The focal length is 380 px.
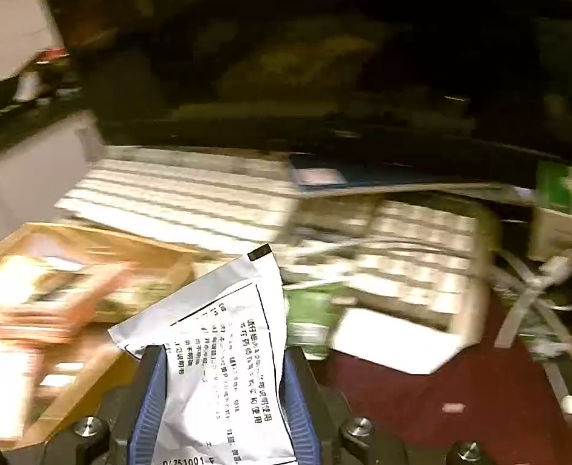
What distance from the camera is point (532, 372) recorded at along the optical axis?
18.0 cm

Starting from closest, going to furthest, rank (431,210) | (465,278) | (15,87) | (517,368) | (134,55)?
(517,368) < (465,278) < (431,210) < (134,55) < (15,87)

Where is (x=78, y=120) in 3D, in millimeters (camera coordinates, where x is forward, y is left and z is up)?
(1054, 665, 385)

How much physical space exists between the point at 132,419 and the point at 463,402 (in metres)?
0.180

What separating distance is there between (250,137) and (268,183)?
0.064m

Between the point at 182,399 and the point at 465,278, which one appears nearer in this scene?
the point at 182,399

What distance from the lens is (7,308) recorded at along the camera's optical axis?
0.662 ft

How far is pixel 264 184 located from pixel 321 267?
11.0cm

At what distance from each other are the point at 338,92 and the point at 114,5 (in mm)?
251

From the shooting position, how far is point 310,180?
0.941 feet

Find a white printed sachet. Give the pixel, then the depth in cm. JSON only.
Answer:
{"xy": [222, 371], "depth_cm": 11.8}

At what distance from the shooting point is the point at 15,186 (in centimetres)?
89.2

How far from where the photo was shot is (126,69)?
37.0cm

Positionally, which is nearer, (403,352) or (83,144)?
(403,352)

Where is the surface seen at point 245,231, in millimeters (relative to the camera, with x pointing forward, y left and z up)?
(294, 32, 0)

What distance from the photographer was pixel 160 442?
0.105 m

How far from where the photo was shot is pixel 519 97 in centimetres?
22.3

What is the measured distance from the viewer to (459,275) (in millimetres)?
229
